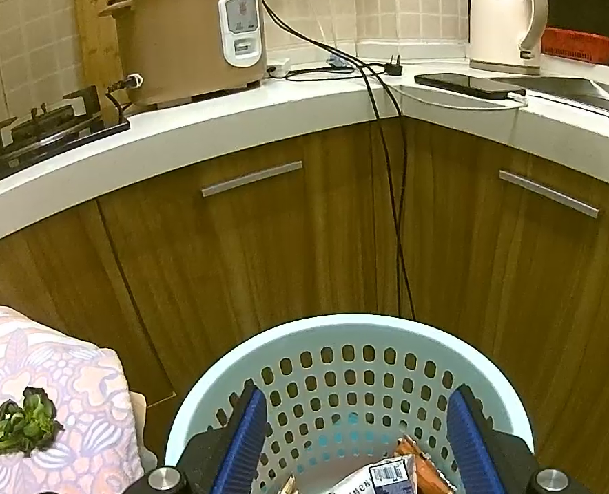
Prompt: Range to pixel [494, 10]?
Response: Its depth is about 71.0 centimeters.

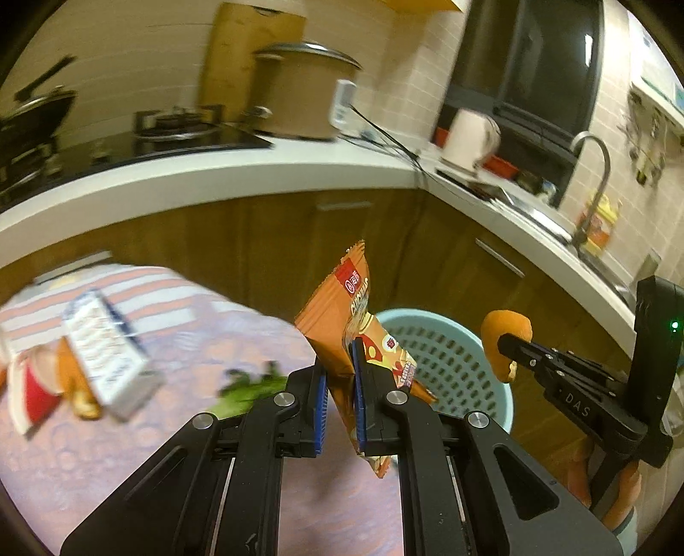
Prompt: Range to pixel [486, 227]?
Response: Its depth is about 52.2 centimeters.

